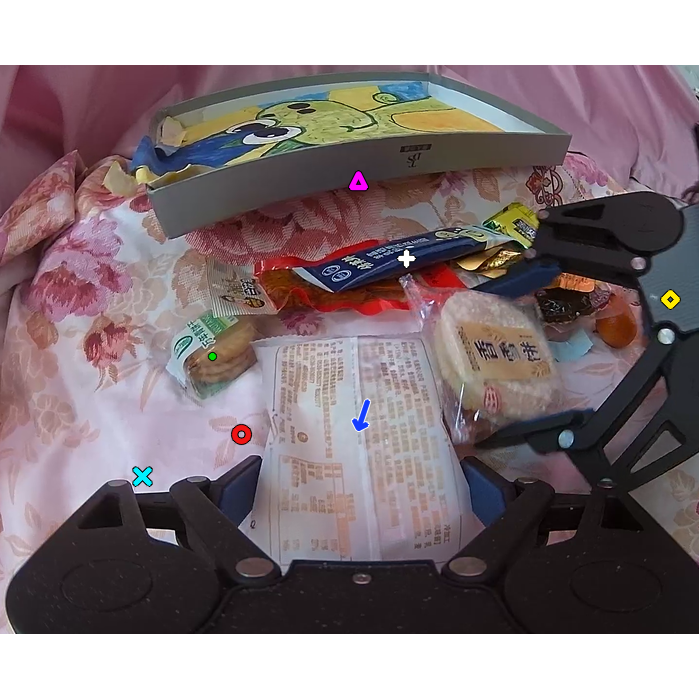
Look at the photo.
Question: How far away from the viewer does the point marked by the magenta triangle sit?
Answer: about 8 inches

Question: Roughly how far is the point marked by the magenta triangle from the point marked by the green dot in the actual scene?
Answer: about 5 inches

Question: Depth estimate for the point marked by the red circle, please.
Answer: about 7 inches

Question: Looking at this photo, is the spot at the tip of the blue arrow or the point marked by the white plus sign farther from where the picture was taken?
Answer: the point marked by the white plus sign

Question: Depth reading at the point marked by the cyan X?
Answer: about 6 inches

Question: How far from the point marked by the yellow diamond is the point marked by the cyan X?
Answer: about 10 inches

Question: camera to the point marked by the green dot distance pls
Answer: about 7 inches

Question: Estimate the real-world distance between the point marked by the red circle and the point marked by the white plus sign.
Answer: about 6 inches

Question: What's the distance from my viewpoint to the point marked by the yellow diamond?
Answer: about 4 inches

